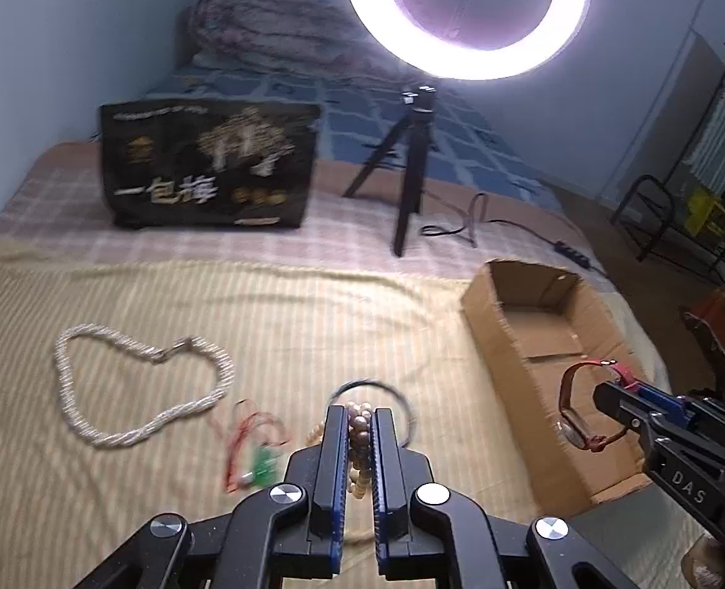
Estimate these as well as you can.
Looking through the camera, the box near (537, 333) is about 42 cm away.
The actual distance between the box near (537, 333) and the dark rack near (653, 241) is close to 171 cm.
The depth of the dark rack near (653, 241) is 152 cm.
The scene depth at the surface at (149, 180) is 35 cm.
Seen from the camera, the surface at (637, 173) lies at a depth of 185 cm.
The distance from the camera to the surface at (233, 491) is 23 cm.
